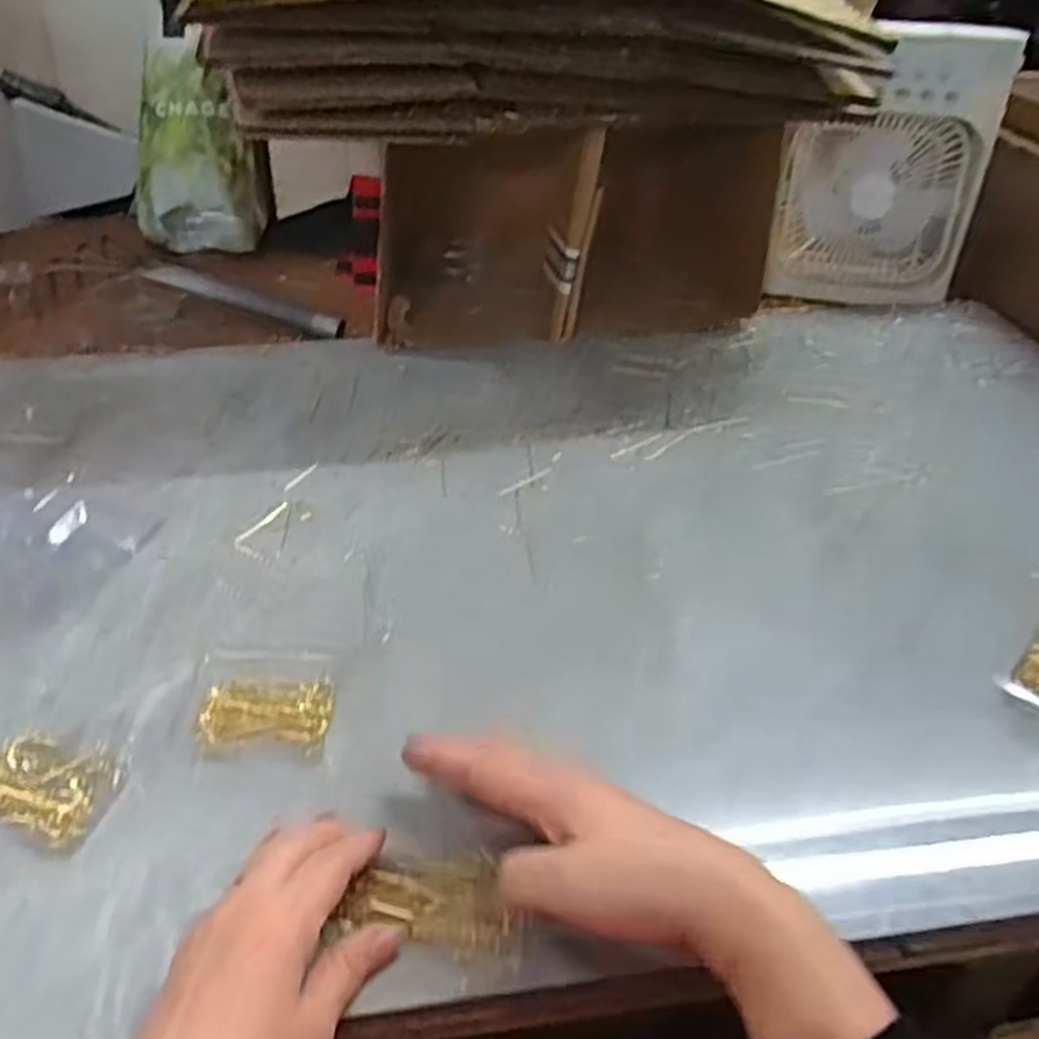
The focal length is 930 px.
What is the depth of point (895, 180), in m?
0.92
